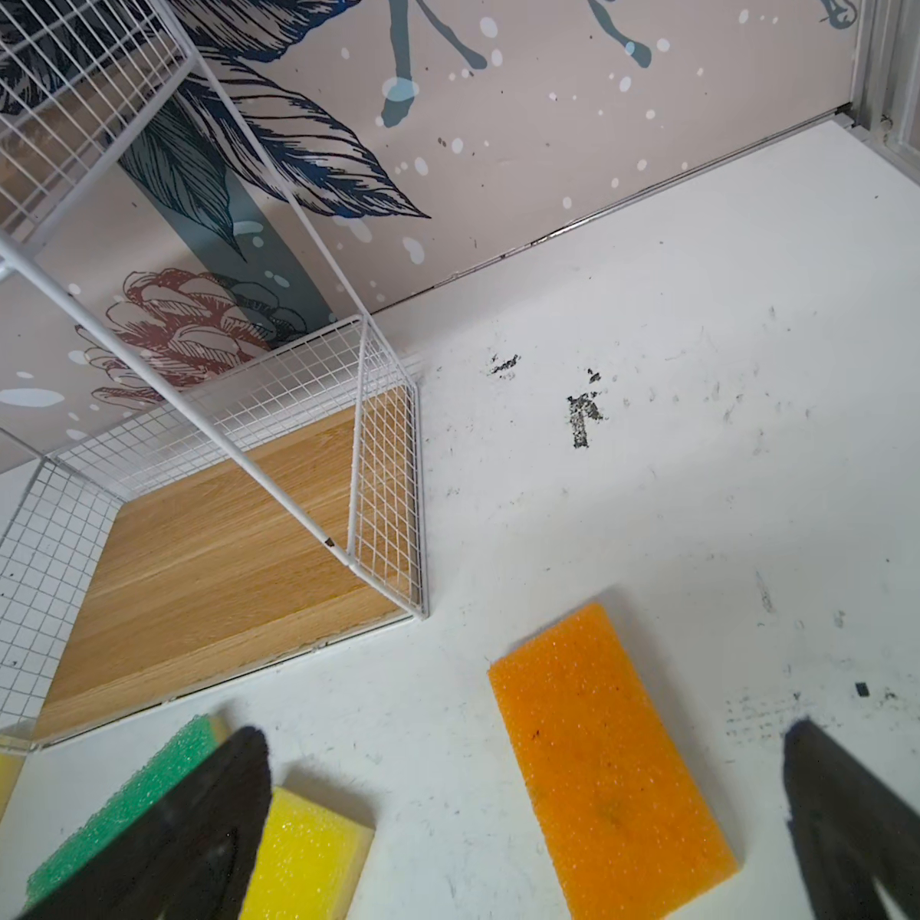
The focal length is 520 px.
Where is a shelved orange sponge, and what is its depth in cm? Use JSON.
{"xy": [637, 845], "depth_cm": 21.0}
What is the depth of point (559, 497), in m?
0.34
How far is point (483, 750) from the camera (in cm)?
26.7
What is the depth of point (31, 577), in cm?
48.2
